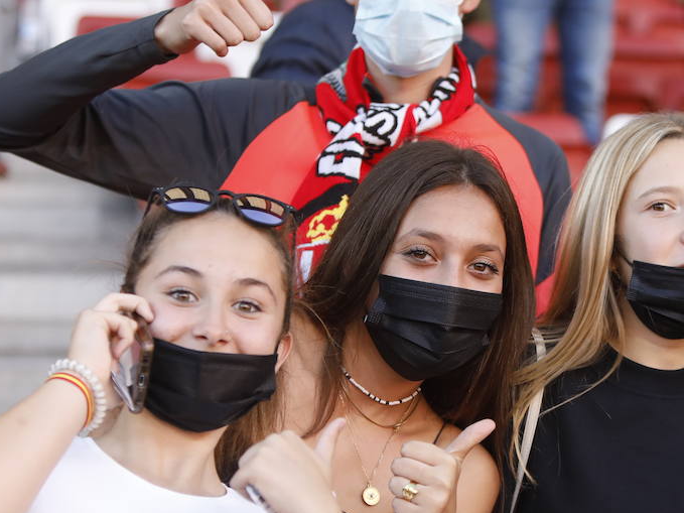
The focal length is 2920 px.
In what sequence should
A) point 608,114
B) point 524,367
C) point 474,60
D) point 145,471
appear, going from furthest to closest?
point 608,114 → point 474,60 → point 524,367 → point 145,471

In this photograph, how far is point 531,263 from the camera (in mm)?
4957

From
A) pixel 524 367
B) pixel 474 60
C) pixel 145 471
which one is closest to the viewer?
pixel 145 471

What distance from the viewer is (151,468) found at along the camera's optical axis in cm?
383

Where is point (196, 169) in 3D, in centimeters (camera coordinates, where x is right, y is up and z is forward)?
(-26, 16, 525)

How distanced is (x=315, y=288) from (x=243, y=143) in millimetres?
790

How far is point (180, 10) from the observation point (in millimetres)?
4435

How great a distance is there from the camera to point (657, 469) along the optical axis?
431 cm

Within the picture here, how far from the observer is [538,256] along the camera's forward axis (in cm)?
530

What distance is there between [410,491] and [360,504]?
0.52 meters

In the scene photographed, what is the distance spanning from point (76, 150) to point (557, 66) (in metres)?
8.52

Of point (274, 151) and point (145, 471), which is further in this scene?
point (274, 151)

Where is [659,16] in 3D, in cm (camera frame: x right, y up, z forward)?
(165, 125, 1519)

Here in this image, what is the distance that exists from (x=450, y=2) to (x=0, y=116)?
95cm

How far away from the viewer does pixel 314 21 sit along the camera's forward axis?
6.85m

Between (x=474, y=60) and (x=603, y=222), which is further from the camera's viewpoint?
(x=474, y=60)

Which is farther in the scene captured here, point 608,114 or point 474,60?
point 608,114

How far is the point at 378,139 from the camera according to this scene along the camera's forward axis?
200 inches

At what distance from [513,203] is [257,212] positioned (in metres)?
0.59

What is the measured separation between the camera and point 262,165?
5144 mm

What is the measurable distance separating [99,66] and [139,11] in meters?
8.41

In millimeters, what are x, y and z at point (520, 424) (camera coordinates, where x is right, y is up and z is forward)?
(273, -257, 4455)

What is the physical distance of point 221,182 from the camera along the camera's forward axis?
526cm
